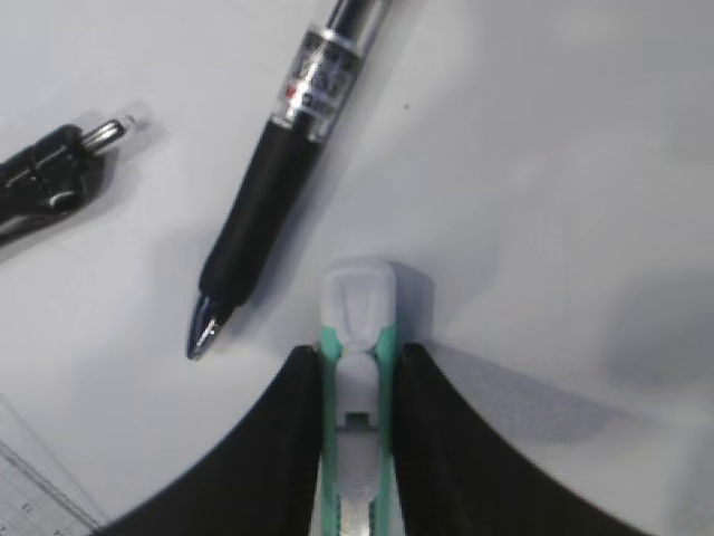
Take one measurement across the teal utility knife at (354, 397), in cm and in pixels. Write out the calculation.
Real span ≈ 1.3 cm
Opposite edges: (324, 397), (391, 397)
Span in the image = 391 − 324 = 67 px
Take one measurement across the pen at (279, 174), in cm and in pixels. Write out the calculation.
Real span ≈ 1.1 cm
Opposite edges: (251, 162), (302, 185)
Span in the image = √((302 − 251)² + (185 − 162)²) = 56 px
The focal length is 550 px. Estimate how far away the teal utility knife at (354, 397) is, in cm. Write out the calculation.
Distance = focal length × real span ÷ span in the image = 550 × 1.3 ÷ 67 = 10.7 cm
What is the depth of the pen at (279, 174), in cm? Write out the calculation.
Distance = focal length × real span ÷ span in the image = 550 × 1.1 ÷ 56 = 10.8 cm
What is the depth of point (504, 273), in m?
0.116
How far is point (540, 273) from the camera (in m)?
0.115
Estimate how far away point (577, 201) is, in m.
0.112
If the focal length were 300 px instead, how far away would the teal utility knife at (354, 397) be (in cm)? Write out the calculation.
Distance = focal length × real span ÷ span in the image = 300 × 1.3 ÷ 67 = 5.8 cm
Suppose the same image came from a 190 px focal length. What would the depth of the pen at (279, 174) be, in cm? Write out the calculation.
Distance = focal length × real span ÷ span in the image = 190 × 1.1 ÷ 56 = 3.7 cm
